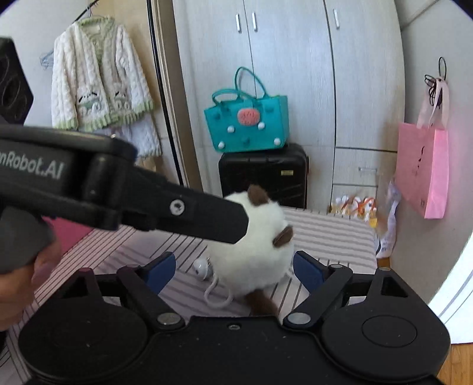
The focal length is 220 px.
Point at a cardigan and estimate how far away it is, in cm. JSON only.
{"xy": [99, 88], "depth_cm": 79.0}
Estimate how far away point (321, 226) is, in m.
0.23
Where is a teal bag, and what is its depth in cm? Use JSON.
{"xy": [245, 123], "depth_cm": 75.7}
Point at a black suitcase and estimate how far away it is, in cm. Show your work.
Pixel: (280, 171)
Endpoints: (219, 172), (307, 176)
Apparent size = √((307 − 219)² + (176 − 172)²) = 88 px
Actual size ≈ 33.7 cm
Depth = focal length × actual size / apparent size = 220 × 33.7 / 88 = 84.3 cm
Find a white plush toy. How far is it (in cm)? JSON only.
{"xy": [250, 265], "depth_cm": 14.3}
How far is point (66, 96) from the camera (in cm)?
66.6
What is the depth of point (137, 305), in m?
0.07
